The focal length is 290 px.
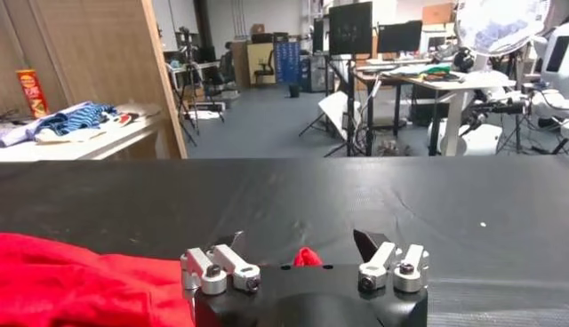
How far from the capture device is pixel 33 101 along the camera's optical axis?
126.0 centimetres

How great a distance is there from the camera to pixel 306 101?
5.230m

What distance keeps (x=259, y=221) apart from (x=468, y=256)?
260mm

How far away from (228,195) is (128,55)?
1249 mm

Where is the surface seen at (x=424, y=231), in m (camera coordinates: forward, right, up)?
(0.369, 0.175, -0.080)

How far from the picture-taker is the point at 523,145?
2.572 metres

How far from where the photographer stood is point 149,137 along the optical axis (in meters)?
1.230

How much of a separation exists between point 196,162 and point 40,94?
1.123 m

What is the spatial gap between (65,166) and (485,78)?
1.614 meters

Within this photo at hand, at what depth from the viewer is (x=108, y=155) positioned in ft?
3.099

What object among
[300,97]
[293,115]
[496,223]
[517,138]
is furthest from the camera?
[300,97]

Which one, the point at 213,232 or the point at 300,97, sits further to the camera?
the point at 300,97

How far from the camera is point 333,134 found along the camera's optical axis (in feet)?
11.174

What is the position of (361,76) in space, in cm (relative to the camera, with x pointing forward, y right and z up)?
(216.4, 55.5, 67.6)

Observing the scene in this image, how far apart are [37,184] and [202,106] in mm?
4531

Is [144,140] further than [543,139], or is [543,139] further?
[543,139]

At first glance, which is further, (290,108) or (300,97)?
(300,97)

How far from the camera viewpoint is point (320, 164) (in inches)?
22.92

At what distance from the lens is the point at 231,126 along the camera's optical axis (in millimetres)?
4067

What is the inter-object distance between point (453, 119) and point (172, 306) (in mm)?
1608

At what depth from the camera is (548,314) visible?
9.94 inches

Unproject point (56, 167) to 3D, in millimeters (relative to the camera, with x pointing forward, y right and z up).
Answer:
(679, -539, 2)

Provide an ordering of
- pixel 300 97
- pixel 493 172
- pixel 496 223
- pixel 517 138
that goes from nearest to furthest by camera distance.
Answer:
pixel 496 223
pixel 493 172
pixel 517 138
pixel 300 97
